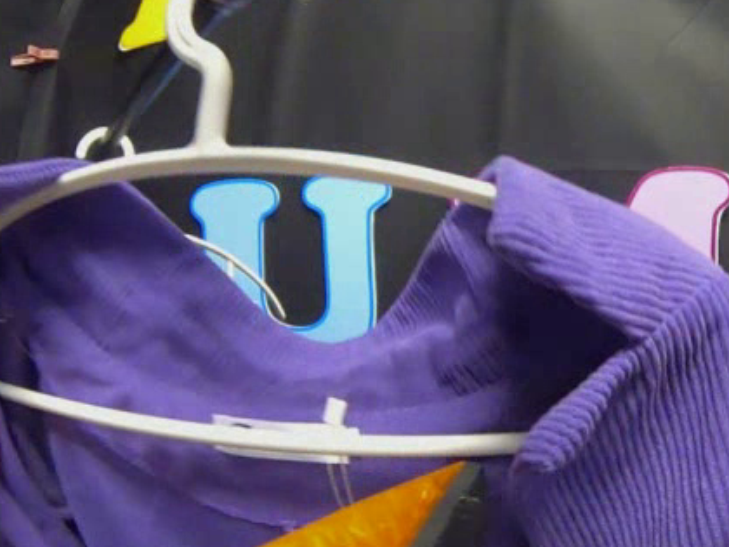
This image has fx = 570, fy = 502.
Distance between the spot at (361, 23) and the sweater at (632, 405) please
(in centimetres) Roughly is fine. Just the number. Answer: 74
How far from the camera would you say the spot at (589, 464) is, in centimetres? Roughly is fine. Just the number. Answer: 13
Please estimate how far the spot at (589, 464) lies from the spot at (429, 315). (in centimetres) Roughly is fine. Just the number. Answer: 9
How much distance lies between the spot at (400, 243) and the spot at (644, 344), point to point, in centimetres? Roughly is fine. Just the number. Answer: 56
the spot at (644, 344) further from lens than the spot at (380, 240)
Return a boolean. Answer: False
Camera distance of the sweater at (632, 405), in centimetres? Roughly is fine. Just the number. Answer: 12
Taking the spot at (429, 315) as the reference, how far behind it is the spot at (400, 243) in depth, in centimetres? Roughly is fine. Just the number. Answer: 48
